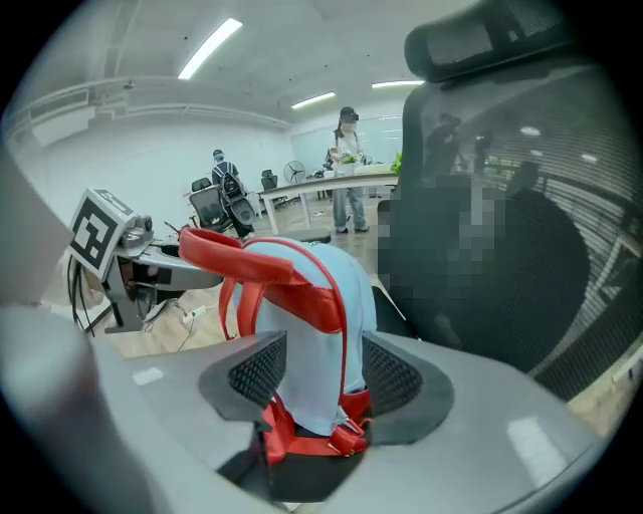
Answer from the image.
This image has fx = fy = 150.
Q1. I want to know how far pixel (267, 163) is from the camera. Use metres. Tell me briefly.
A1. 4.35 m, roughly.

Q2. need distance pixel (292, 217) to pixel (301, 156)
Use metres. Tell me briefly.
A2. 3.11 m

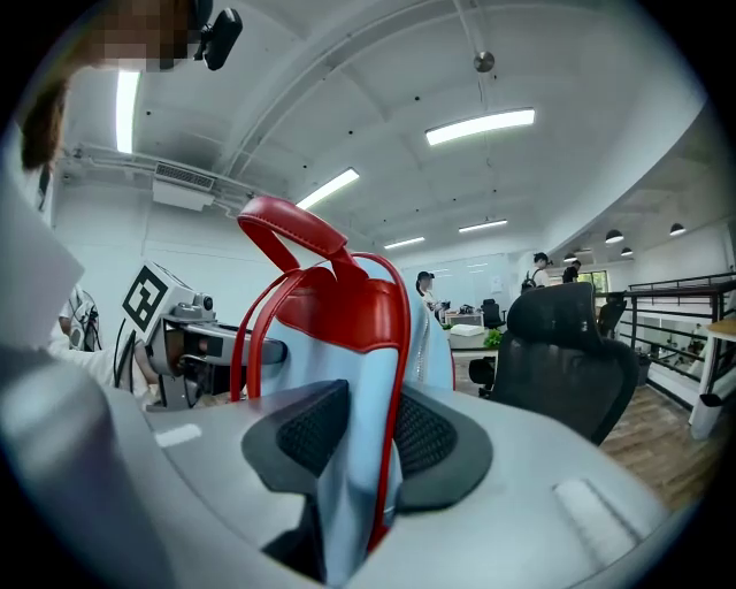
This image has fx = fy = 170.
Q3. I want to know how far pixel (454, 206) is from the camera. Use metres. Tell me briefly.
A3. 4.32 m, roughly.

Q4. need distance pixel (366, 183) to pixel (403, 163)
Use metres. Tell me briefly.
A4. 0.90 m

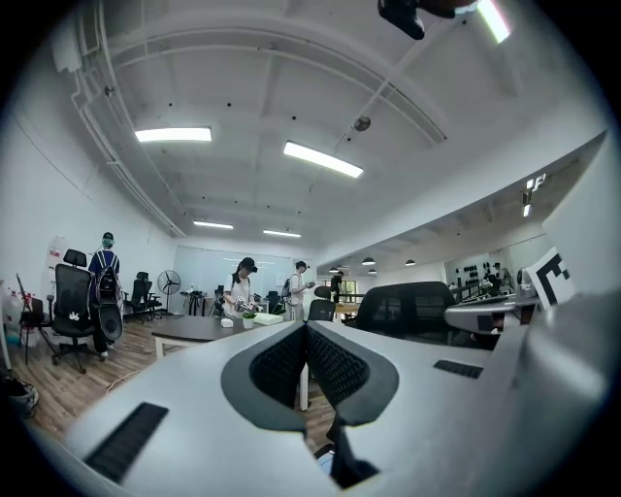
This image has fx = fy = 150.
Q5. I want to know how far pixel (196, 158) is from the camera. Use metres. Tell me briefly.
A5. 2.51 m, roughly.

Q6. need distance pixel (417, 339) to pixel (419, 214)
Use metres. Tell me briefly.
A6. 2.74 m

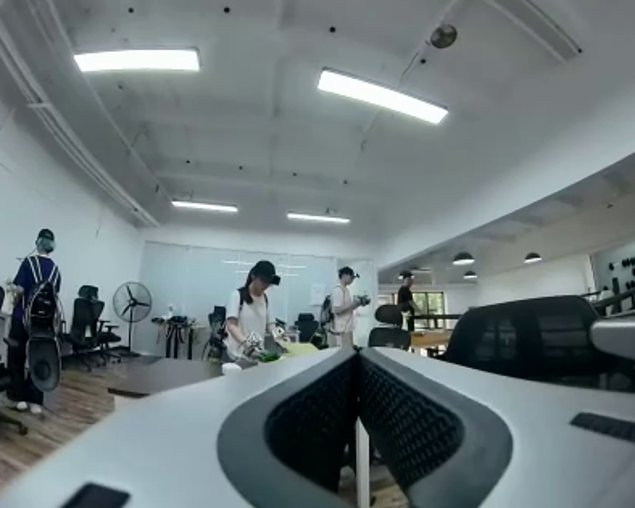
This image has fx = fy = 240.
Q7. I want to know how far pixel (419, 239) is from the camera. Use metres. Tell me briefly.
A7. 4.33 m, roughly.

Q8. need distance pixel (150, 271) to pixel (153, 121)
Use metres. Tell me briefly.
A8. 3.11 m

